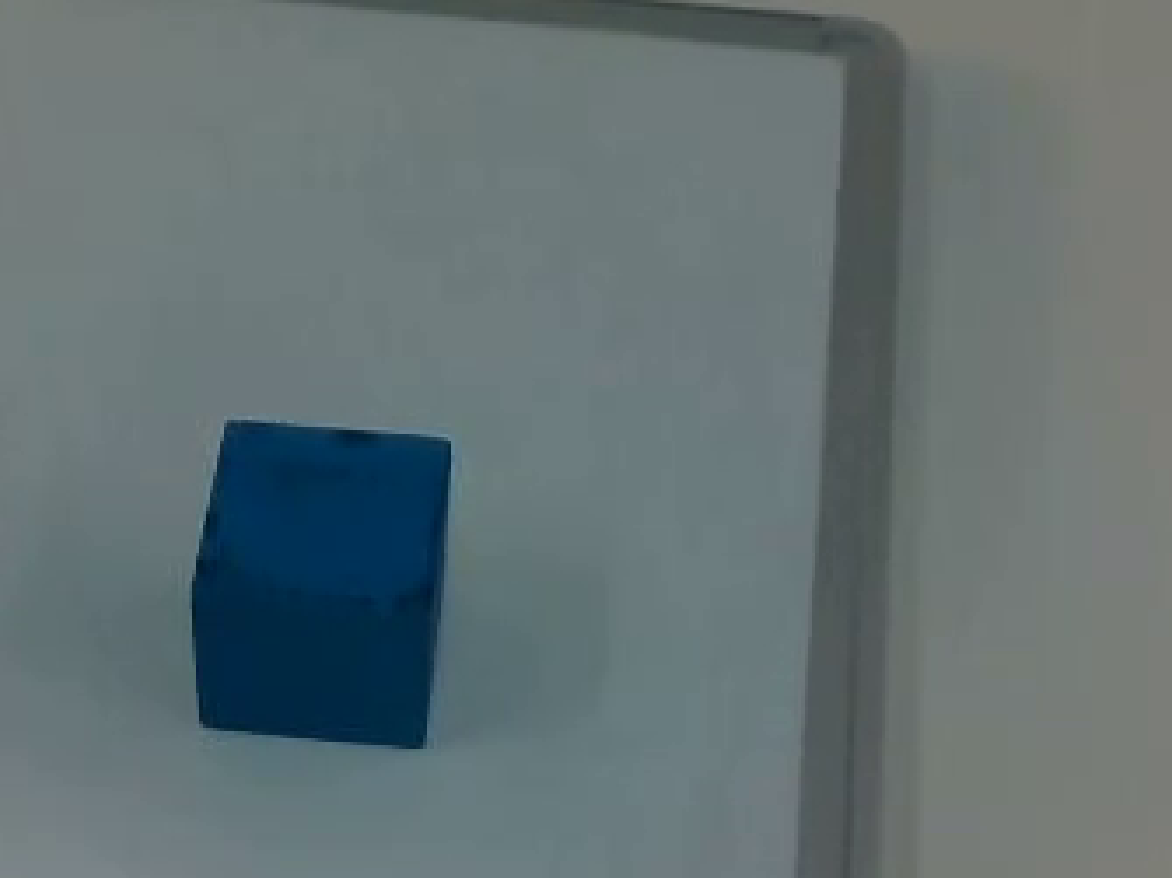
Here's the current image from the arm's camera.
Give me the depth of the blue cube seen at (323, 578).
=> 43.4 cm
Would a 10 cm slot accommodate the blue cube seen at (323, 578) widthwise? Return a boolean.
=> True
